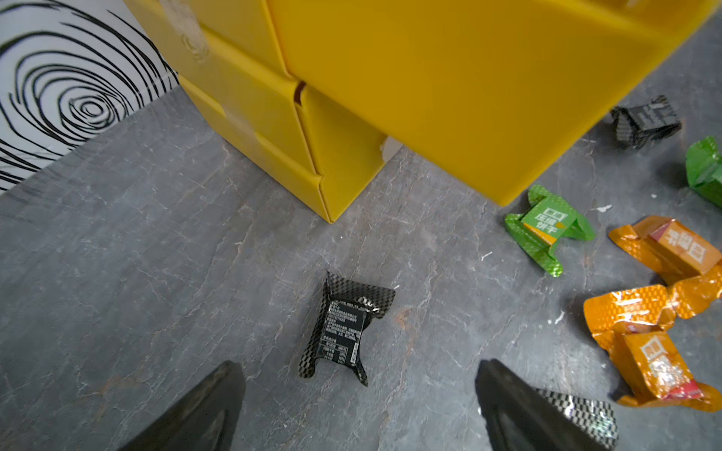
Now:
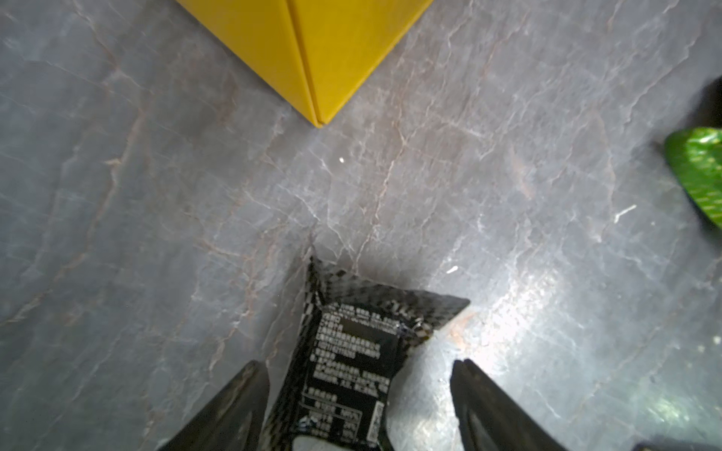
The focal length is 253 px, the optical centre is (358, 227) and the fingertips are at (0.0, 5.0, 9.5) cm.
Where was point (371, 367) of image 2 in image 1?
[352, 326]
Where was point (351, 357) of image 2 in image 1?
[343, 321]
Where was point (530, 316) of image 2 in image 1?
[439, 310]
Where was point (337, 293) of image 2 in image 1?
[337, 294]
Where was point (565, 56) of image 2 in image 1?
[447, 185]
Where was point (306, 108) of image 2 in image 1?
[325, 216]
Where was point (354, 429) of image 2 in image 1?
[344, 356]
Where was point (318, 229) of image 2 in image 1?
[330, 269]
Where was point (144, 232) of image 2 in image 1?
[250, 273]
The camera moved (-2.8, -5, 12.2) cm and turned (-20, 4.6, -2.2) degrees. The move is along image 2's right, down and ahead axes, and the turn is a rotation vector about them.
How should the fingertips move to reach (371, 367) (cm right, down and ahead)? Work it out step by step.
Match in image 1: (352, 326)
Lens distortion: small
Without the rotation = (352, 326) rotated by (20, -4.6, 2.2) degrees = (331, 233)
Disparity in y = 233 - 367 = -134 px
Pixels from centre = 233 - 227 = 6 px
Depth = (focal length × move down - pixels from centre × move ahead) / disparity = (253 × (-5) - 6 × 12.2) / (-134) = (-1265 - 73.2) / (-134) = -1338.2 / (-134) = 10.0 cm
Right of the camera ≈ 0.5 cm
Down from the camera ≈ 5.1 cm
From the fingertips = (right, down, depth) - fingertips = (0.5, 5.1, 10.0) - (0.0, 5.0, 9.5) = (0.5, 0.1, 0.5) cm
Between the fingers? yes
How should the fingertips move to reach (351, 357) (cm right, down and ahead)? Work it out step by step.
Match in image 1: (343, 321)
Lens distortion: small
Without the rotation = (343, 321) rotated by (20, -4.6, 2.2) degrees = (322, 228)
Disparity in y = 228 - 357 = -129 px
Pixels from centre = 228 - 227 = 1 px
Depth = (focal length × move down - pixels from centre × move ahead) / disparity = (253 × (-5) - 1 × 12.2) / (-129) = (-1265 - 12.2) / (-129) = -1277.2 / (-129) = 9.9 cm
Right of the camera ≈ -0.2 cm
Down from the camera ≈ 4.8 cm
From the fingertips = (right, down, depth) - fingertips = (-0.2, 4.8, 9.9) - (0.0, 5.0, 9.5) = (-0.2, -0.2, 0.4) cm
Between the fingers? yes
